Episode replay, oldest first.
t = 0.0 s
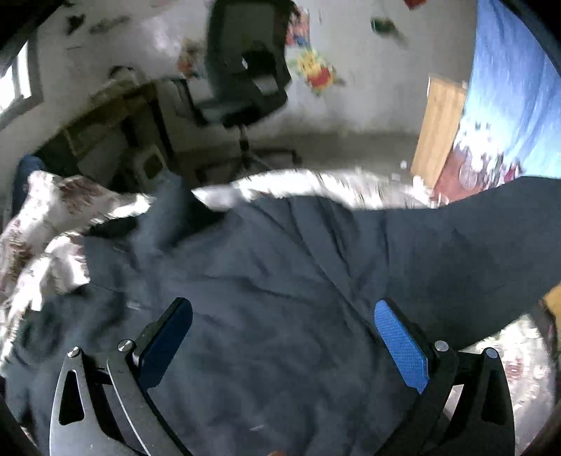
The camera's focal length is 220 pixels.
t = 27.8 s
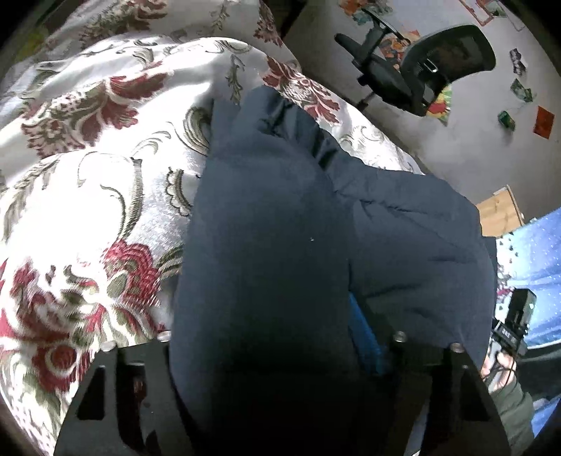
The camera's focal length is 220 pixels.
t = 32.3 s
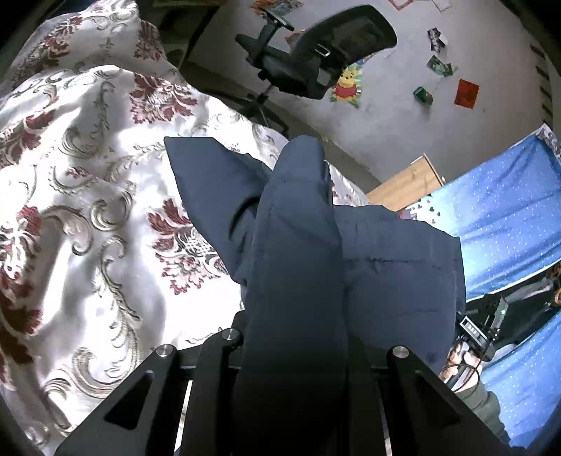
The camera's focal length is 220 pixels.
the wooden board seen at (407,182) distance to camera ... 1.296m
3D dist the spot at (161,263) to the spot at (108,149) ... 0.185m
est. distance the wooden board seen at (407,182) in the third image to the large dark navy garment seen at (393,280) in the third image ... 1.475m
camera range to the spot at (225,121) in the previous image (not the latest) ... 0.143m
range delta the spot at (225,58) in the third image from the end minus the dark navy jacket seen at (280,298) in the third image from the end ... 0.378m
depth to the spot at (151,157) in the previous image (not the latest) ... 0.113m
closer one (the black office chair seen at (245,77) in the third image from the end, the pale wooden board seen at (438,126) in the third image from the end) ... the black office chair
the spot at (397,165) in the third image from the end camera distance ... 1.286m
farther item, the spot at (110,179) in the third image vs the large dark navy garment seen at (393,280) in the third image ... the spot at (110,179) in the third image
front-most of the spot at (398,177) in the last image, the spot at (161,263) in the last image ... the spot at (161,263) in the last image
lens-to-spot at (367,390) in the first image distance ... 0.118m
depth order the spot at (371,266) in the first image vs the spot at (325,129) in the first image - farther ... the spot at (325,129) in the first image
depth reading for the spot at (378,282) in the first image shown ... 0.170m
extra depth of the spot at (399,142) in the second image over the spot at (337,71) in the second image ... 0.302m
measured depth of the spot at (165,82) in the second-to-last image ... 0.126m
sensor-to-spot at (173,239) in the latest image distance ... 0.244m
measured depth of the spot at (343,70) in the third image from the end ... 1.261m
